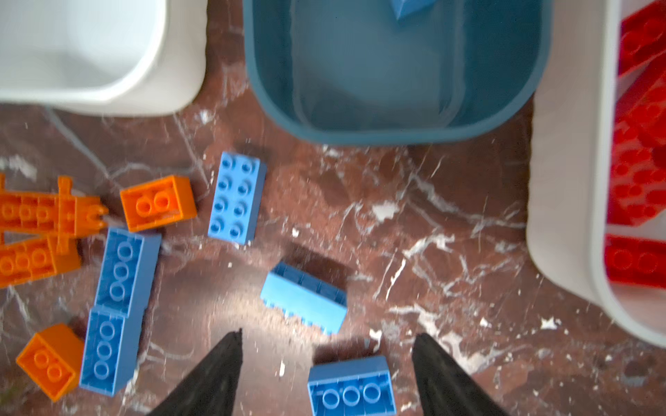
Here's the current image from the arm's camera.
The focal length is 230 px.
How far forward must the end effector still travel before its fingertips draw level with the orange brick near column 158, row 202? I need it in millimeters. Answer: roughly 113 millimeters
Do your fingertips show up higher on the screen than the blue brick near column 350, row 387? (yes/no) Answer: yes
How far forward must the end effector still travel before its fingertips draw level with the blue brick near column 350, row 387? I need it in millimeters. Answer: roughly 42 millimeters
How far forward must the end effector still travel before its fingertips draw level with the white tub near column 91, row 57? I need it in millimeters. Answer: roughly 185 millimeters
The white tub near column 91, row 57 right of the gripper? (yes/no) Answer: no
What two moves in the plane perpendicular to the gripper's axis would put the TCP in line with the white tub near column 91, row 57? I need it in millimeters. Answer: 204 millimeters to the left and 108 millimeters up
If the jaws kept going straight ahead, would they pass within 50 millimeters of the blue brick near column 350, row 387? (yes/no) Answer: no
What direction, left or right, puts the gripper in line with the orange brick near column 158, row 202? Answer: left
